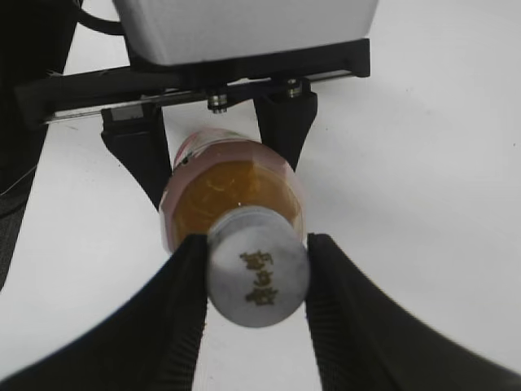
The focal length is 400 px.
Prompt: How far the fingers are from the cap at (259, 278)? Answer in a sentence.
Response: Measured from the fingertips, the cap at (259, 278) is 1.7 centimeters away.

